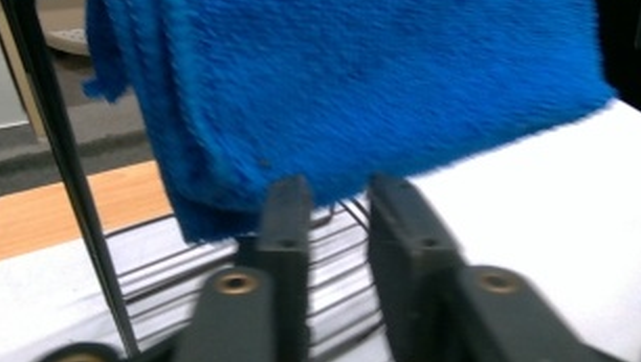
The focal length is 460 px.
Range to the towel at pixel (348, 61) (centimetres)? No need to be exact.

Estimated at 13 cm.

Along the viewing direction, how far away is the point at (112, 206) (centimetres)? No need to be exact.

Roughly 41 cm from the viewpoint.

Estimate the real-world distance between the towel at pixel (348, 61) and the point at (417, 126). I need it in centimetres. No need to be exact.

roughly 3 cm

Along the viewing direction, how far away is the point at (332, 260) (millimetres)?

Looks like 383 mm.

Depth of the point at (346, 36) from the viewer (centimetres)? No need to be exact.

I'd estimate 13 cm.

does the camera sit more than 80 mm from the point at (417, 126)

yep

